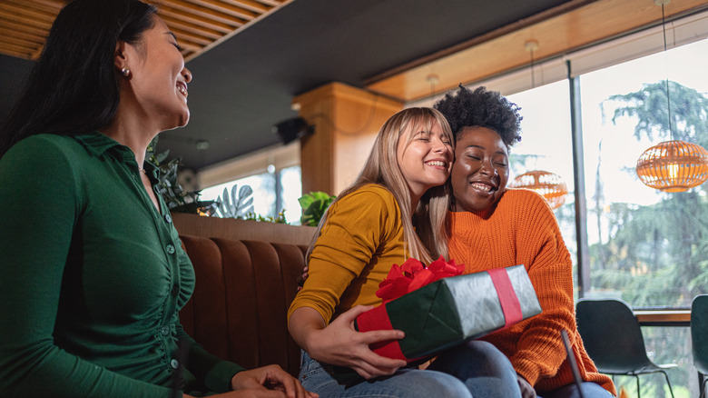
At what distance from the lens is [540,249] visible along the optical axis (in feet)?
5.09

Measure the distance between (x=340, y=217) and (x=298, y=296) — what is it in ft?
0.70

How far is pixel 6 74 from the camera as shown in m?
5.67

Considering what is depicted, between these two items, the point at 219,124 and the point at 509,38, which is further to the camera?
the point at 219,124

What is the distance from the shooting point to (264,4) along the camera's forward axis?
3.65 metres

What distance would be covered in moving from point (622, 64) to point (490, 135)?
4.11m

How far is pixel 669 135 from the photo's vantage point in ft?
15.4

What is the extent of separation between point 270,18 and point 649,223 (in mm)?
3762

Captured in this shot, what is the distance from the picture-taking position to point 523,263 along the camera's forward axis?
5.07ft

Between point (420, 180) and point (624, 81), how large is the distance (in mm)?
4343

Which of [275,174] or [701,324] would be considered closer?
[701,324]

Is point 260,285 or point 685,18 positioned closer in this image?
point 260,285

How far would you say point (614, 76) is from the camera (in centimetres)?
508

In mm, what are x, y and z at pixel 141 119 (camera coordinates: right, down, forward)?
(-427, -159, 1085)

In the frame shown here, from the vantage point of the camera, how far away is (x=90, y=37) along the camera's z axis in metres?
0.98

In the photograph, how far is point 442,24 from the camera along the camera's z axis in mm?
4777

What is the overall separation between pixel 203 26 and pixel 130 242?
10.8 ft

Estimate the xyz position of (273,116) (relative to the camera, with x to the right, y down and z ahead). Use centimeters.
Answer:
(-108, -110, 726)

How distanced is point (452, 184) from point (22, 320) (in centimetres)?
119

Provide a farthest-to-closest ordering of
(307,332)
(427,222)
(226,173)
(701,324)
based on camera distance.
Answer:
1. (226,173)
2. (701,324)
3. (427,222)
4. (307,332)

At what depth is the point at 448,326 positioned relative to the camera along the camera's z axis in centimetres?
88

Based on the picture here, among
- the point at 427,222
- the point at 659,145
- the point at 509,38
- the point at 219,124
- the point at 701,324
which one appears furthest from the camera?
the point at 219,124

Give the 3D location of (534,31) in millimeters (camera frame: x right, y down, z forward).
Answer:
(1600, -1487, 4809)
